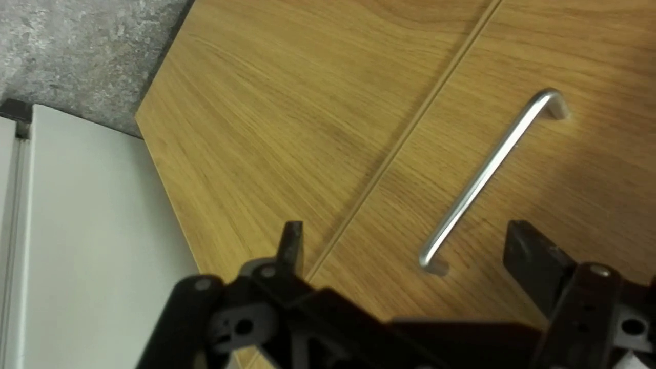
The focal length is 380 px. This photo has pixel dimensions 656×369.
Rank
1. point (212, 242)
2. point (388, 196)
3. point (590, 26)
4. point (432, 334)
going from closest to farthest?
point (432, 334)
point (590, 26)
point (388, 196)
point (212, 242)

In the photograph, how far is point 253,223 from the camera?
0.362 metres

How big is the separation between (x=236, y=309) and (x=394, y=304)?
0.139 m

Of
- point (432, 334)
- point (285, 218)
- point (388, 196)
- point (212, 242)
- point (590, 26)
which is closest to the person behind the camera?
point (432, 334)

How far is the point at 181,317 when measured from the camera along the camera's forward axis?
95 millimetres

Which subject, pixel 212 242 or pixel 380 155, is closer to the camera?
pixel 380 155

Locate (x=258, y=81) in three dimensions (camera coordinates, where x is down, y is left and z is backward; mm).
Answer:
(-119, 81, -432)

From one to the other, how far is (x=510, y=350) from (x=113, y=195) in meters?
0.663

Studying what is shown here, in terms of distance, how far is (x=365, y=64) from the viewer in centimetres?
30.6

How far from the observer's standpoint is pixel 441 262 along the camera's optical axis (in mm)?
211

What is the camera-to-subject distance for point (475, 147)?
0.218m

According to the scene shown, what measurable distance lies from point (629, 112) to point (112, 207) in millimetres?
629

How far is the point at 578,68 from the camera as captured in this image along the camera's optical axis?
7.48 inches

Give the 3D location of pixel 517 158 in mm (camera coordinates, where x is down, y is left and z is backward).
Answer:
(-14, -100, -200)

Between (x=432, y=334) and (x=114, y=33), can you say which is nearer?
(x=432, y=334)

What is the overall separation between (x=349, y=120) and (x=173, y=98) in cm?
44.4

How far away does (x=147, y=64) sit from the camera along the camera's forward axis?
0.864 m

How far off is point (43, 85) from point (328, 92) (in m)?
0.753

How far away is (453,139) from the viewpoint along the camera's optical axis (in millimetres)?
229

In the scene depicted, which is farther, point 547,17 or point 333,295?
point 547,17

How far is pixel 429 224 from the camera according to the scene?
22.5cm

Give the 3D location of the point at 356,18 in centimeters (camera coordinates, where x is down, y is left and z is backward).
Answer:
(-14.8, -2.4, -33.1)

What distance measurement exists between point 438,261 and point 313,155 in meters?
0.150
